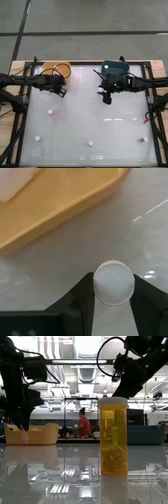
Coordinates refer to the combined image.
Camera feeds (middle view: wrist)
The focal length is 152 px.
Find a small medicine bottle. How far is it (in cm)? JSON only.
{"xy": [114, 283], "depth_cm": 9.0}
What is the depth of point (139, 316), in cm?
8.2
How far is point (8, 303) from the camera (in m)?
0.16
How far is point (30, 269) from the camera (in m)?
0.16
